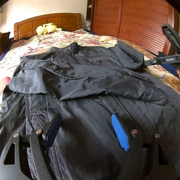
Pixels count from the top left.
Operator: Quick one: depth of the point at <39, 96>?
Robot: About 161 millimetres.
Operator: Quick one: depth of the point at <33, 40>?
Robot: About 881 millimetres.
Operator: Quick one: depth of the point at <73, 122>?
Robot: About 117 millimetres.
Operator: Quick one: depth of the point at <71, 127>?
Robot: About 111 millimetres.
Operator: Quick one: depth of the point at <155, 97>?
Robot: About 146 millimetres.
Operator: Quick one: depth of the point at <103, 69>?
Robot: About 253 millimetres.
